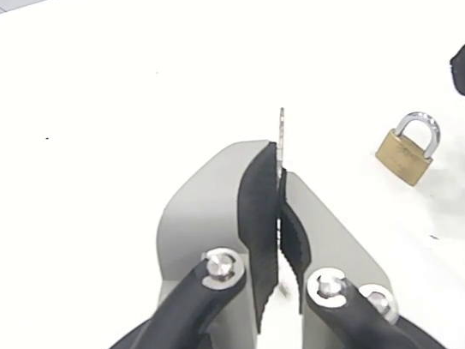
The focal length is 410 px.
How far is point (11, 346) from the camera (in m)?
0.215
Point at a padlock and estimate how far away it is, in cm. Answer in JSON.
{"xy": [398, 152], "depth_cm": 35.6}
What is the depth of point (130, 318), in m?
0.240
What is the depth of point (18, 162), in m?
0.286
